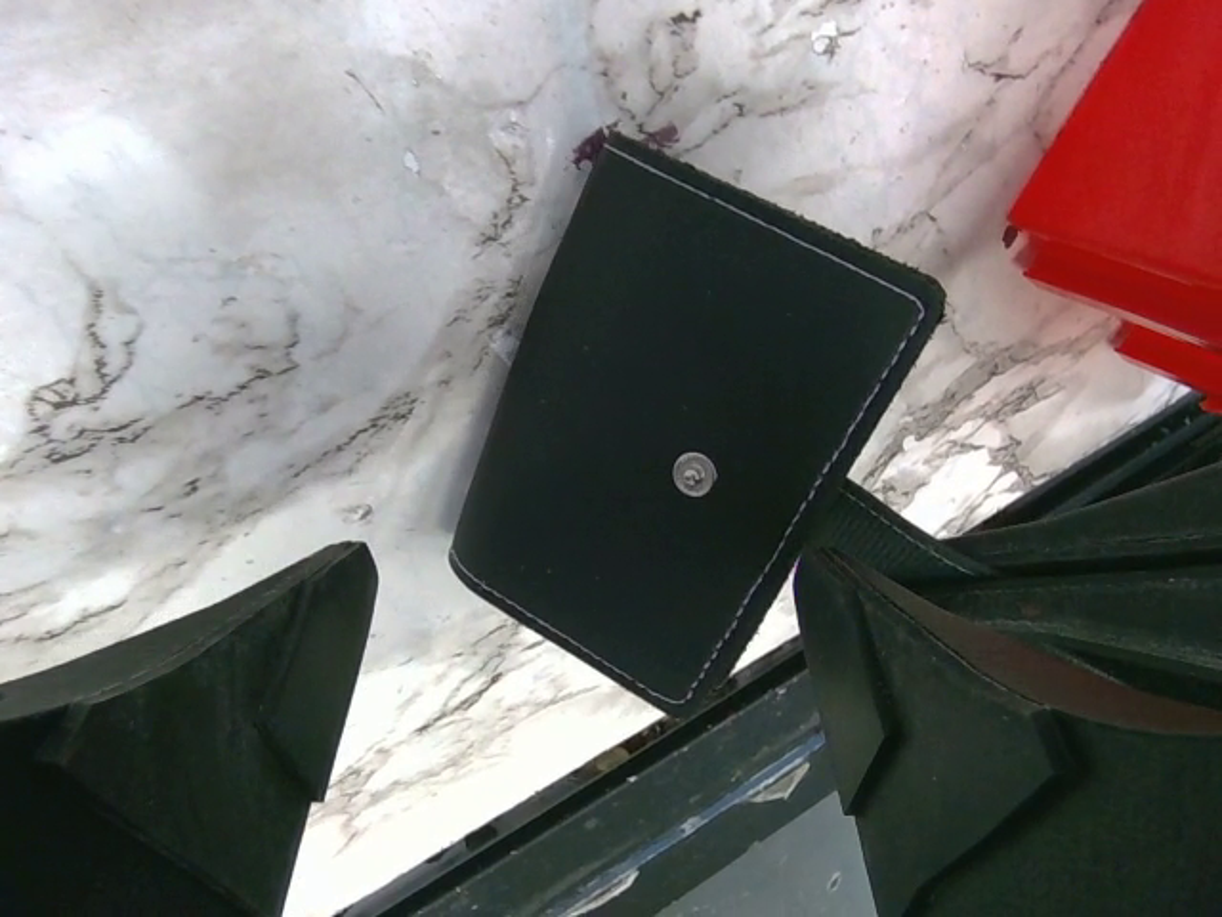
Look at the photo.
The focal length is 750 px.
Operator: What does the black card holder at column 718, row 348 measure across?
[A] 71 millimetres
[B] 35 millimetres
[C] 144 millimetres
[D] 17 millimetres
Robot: A
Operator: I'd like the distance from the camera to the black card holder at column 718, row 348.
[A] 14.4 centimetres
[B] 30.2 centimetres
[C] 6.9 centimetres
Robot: A
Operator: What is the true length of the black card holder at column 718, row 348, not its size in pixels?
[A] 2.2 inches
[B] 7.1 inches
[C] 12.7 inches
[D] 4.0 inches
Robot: D
